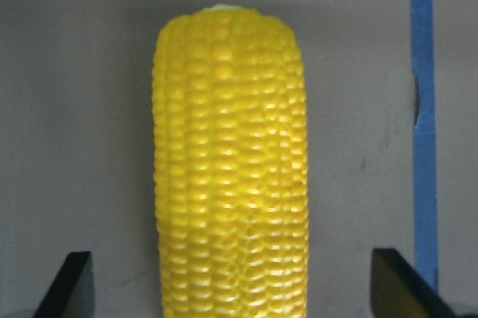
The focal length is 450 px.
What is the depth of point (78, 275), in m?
0.130
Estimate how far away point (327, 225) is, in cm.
17.9
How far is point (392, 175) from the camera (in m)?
0.182
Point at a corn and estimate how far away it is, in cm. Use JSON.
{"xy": [230, 93], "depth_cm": 13.3}
